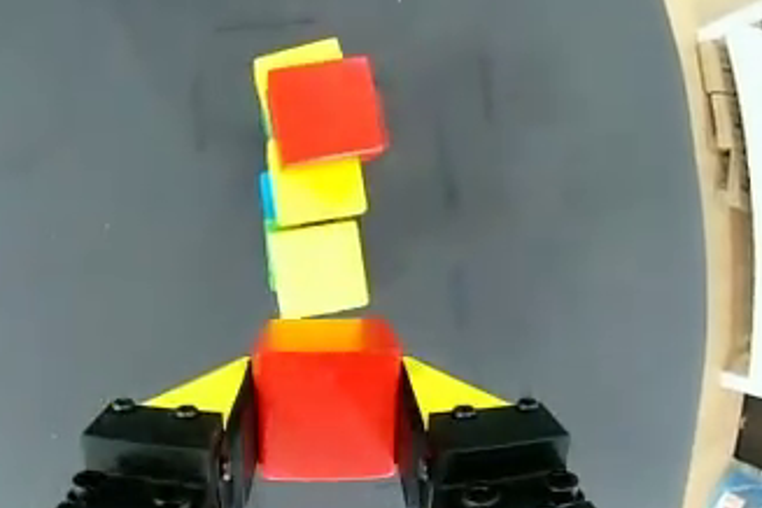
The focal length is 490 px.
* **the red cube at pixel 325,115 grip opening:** 3.1 cm
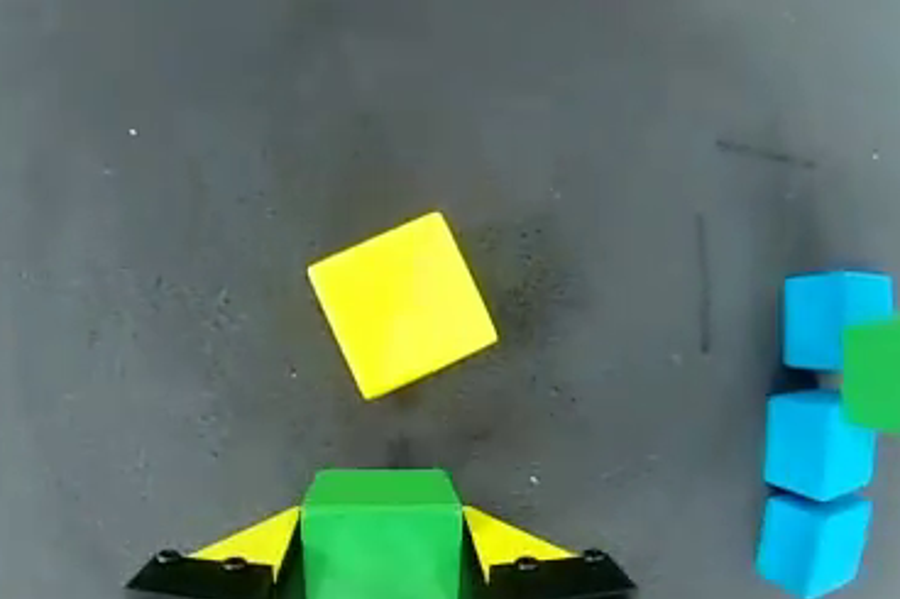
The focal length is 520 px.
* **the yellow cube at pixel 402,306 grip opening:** 2.9 cm
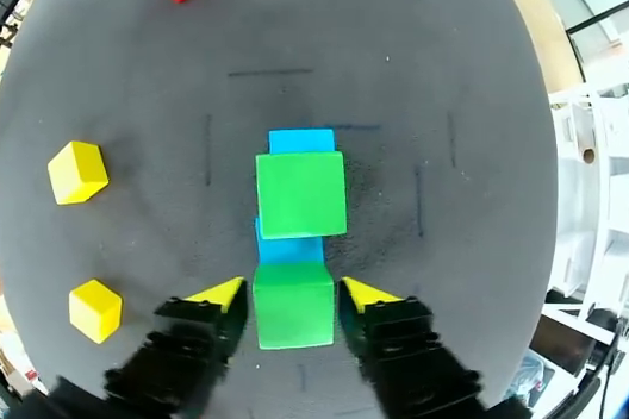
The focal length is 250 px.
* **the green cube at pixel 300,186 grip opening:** 3.0 cm
